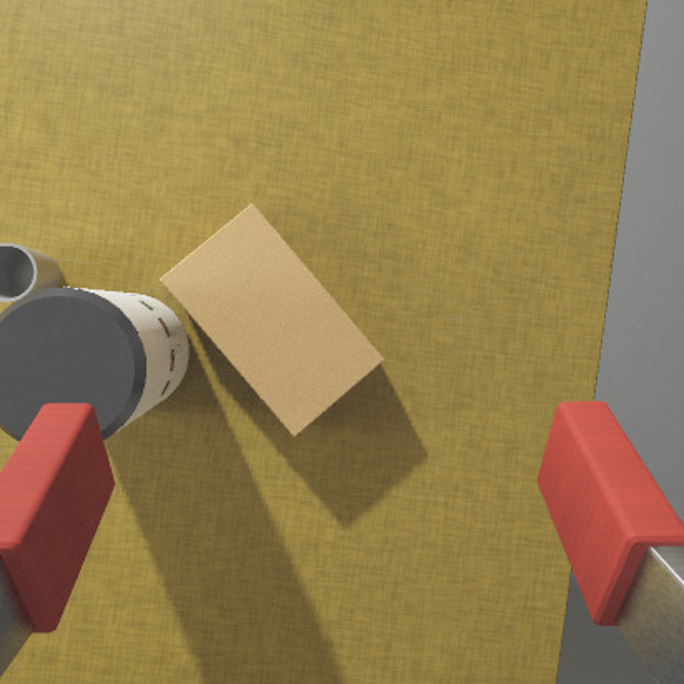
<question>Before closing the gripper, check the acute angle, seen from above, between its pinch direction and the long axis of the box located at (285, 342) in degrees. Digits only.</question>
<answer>50</answer>
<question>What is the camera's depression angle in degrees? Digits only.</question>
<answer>84</answer>
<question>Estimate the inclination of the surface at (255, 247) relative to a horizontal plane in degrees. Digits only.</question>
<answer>0</answer>
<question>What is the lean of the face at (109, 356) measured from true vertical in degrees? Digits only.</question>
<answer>90</answer>
